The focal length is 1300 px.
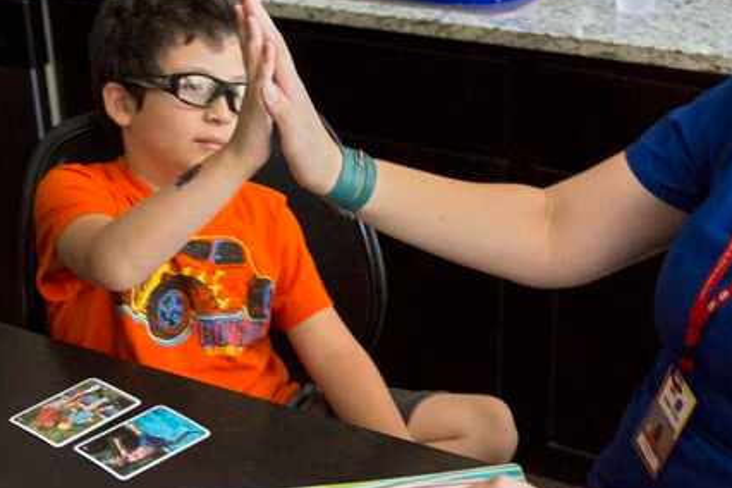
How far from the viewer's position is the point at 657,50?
6.67 feet

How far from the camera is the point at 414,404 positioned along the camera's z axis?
169 cm

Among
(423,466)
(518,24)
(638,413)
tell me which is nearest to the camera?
(423,466)

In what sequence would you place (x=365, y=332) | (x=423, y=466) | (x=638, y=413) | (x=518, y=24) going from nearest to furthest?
1. (x=423, y=466)
2. (x=638, y=413)
3. (x=365, y=332)
4. (x=518, y=24)

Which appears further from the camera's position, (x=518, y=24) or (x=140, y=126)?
(x=518, y=24)

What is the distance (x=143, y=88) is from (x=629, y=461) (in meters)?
0.71

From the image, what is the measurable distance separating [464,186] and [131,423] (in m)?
0.49

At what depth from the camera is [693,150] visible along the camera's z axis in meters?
1.42

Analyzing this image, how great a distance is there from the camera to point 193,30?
5.17ft

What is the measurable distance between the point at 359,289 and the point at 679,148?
1.52ft

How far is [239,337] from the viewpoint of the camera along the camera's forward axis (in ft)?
5.24

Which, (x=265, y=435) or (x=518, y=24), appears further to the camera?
(x=518, y=24)

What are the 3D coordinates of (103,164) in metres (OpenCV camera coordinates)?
(-0.32, -0.10, 1.64)

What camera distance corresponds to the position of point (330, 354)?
163cm

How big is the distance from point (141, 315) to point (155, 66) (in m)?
0.29

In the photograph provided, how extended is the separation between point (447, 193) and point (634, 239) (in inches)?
8.8

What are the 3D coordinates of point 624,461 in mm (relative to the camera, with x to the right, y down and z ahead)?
(277, 234, 1381)

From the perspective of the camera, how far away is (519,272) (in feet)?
4.89

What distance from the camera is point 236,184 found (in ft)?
4.48

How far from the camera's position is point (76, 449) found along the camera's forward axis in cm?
118

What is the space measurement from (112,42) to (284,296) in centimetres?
37

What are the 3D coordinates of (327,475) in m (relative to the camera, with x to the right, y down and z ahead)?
(-0.03, 0.20, 1.13)
